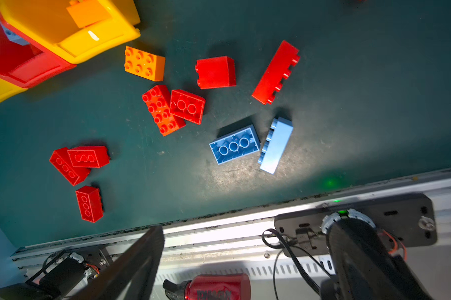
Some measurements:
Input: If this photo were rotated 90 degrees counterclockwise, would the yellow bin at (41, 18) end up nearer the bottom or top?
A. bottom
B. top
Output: A.
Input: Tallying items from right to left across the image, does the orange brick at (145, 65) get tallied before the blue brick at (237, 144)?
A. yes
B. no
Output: B.
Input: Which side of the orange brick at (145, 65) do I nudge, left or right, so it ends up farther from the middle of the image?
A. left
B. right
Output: B.
